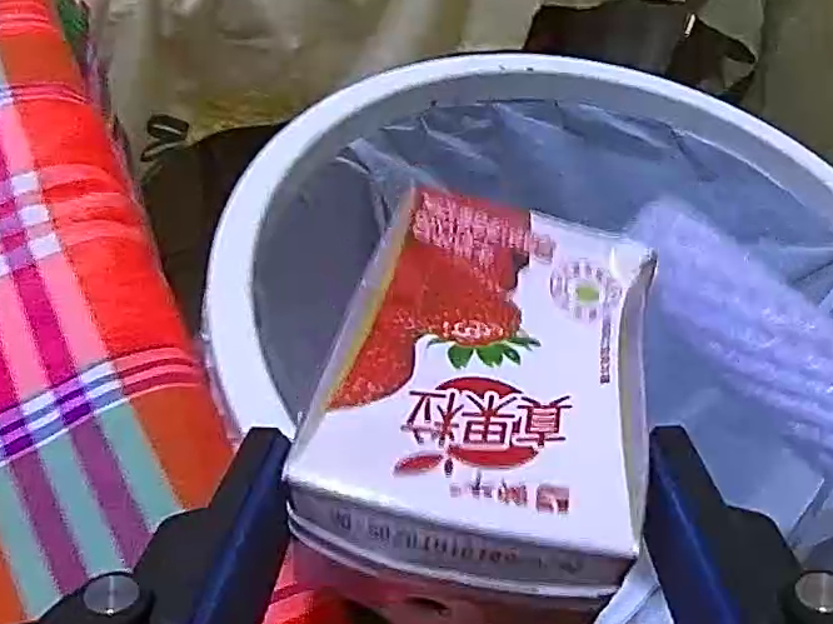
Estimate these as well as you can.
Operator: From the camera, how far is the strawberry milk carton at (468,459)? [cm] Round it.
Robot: 10
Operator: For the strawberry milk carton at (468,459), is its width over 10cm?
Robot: No.
